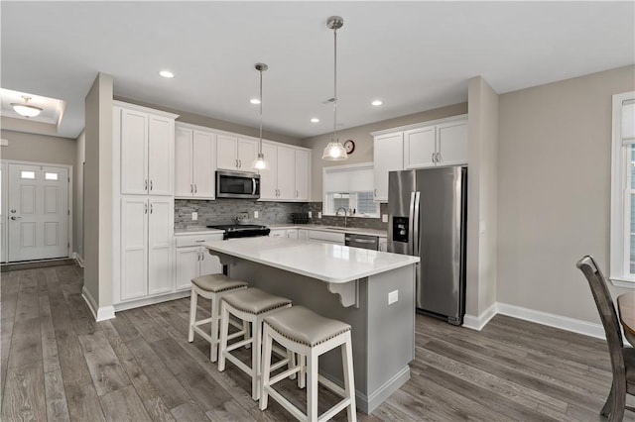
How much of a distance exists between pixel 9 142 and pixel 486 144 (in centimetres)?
827

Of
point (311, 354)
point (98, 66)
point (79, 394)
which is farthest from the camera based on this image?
point (98, 66)

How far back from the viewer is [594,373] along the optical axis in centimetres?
238

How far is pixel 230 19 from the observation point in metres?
2.30

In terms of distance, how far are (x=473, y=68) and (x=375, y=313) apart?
266cm

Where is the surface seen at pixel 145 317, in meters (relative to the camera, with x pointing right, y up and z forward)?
(-1.96, -1.21, 3.46)

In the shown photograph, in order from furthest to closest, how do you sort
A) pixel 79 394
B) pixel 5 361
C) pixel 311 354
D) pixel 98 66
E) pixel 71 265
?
1. pixel 71 265
2. pixel 98 66
3. pixel 5 361
4. pixel 79 394
5. pixel 311 354

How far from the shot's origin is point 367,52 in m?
2.79

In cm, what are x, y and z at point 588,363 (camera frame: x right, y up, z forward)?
(228, -128, 255)

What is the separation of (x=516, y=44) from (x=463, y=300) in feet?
8.41

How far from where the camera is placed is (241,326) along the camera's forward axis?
305 cm

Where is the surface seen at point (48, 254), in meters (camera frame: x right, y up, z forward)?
(-5.71, -0.91, 6.45)

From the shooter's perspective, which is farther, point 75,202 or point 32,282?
point 75,202

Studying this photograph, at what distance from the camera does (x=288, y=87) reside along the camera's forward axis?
364 cm

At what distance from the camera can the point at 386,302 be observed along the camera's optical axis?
2.14m

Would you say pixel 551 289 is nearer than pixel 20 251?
Yes

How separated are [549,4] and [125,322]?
15.4ft

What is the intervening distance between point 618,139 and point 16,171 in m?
9.36

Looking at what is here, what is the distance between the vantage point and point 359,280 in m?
2.00

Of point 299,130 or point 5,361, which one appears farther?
point 299,130

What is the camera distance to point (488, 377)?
2.33 metres

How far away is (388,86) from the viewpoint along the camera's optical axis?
3602 mm

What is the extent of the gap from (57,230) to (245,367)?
666 cm
